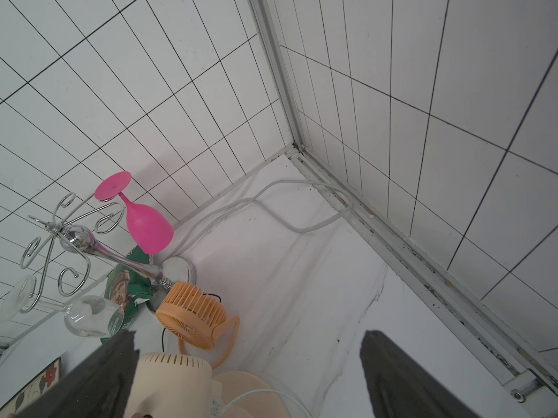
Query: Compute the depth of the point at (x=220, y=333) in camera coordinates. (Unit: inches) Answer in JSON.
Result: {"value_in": 16.7}
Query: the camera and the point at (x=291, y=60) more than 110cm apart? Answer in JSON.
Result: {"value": false}
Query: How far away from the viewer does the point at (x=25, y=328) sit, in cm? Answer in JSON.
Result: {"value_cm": 67.9}
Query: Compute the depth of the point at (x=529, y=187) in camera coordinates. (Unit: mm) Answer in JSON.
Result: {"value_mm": 249}
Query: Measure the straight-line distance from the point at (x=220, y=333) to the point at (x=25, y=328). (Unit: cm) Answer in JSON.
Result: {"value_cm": 78.5}
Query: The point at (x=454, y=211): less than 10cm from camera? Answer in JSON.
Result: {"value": false}
